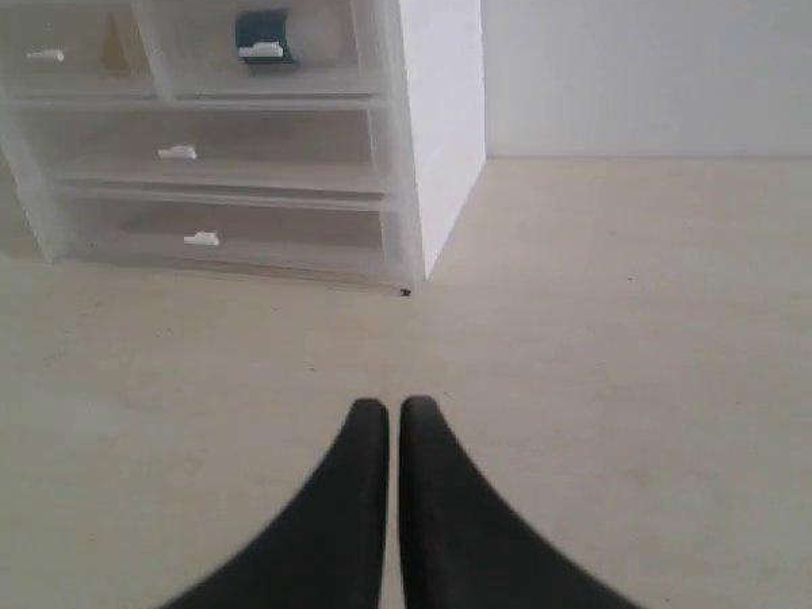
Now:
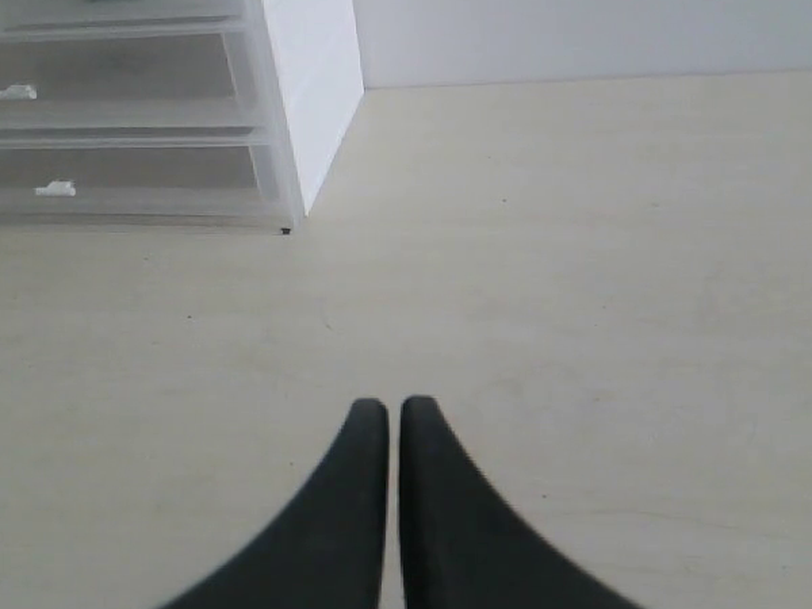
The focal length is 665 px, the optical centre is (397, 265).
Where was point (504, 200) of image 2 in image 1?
[626, 278]
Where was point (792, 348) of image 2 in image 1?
out of view
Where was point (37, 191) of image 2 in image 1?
[185, 240]
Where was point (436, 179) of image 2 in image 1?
[556, 251]
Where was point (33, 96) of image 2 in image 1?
[193, 157]
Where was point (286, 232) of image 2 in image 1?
[406, 293]
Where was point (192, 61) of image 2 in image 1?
[337, 132]
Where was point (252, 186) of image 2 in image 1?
[378, 247]
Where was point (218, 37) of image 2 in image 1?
[364, 112]
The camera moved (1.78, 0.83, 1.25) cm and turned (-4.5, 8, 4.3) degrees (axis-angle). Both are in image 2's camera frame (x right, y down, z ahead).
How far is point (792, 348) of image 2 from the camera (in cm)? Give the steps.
Same point in image 1: out of view, so can't triangulate
Estimated depth ≈ 35.2 cm
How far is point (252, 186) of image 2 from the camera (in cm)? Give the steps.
Same point in image 1: (378, 247)
Lens distortion: small
Without the rotation = (378, 247) rotated by (4.5, -8, -4.3) degrees = (280, 199)
Parallax in x = 280 - 252 = 28 px
Pixels from centre = 280 - 397 = -117 px
Depth = (focal length × move right - pixels from centre × move ahead) / parallax = (665 × 1.78 - (-117) × 1.25) / 28 = (1183.7 - (-146.25)) / 28 = 1329.95 / 28 = 47.5 cm
